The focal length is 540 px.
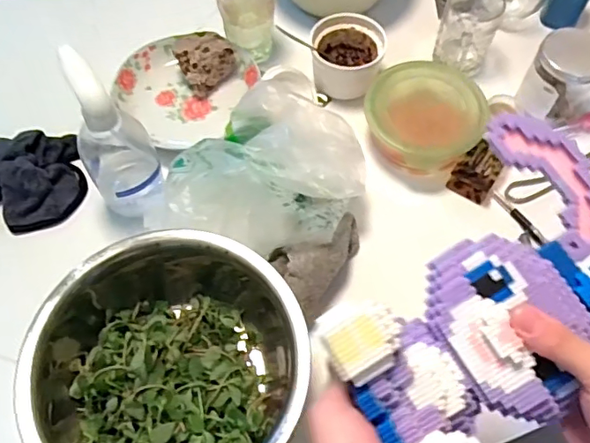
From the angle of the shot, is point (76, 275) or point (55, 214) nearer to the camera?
point (76, 275)

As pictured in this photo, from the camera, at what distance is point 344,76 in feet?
2.574

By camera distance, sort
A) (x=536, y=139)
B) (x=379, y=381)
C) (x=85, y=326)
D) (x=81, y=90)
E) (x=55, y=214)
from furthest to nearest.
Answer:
1. (x=55, y=214)
2. (x=85, y=326)
3. (x=81, y=90)
4. (x=536, y=139)
5. (x=379, y=381)

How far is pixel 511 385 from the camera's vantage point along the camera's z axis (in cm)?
31.8

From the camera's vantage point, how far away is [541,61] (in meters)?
0.669

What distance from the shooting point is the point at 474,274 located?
0.334 metres

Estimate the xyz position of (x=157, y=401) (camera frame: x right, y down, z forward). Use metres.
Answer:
(-0.128, 0.167, 0.505)

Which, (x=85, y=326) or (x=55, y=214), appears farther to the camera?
(x=55, y=214)

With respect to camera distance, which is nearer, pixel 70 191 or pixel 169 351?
pixel 169 351

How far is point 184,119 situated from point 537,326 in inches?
20.83

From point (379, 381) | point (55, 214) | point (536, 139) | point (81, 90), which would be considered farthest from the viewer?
point (55, 214)

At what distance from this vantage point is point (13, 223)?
0.641 metres

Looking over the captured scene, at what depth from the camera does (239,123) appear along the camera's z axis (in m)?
0.655

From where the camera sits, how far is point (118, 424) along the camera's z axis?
0.505 meters

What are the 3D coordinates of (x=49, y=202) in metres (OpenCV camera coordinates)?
(-0.296, -0.023, 0.655)

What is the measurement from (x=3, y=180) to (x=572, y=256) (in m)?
0.601

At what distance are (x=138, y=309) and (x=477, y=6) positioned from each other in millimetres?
620

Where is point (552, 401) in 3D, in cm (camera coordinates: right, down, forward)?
(15.0, 10.5, 31.7)

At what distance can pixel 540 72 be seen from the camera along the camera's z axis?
671 mm

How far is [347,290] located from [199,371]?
183 mm

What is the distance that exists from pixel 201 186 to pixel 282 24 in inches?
14.57

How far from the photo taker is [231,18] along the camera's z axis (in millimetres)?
712

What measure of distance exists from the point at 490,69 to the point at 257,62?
327mm
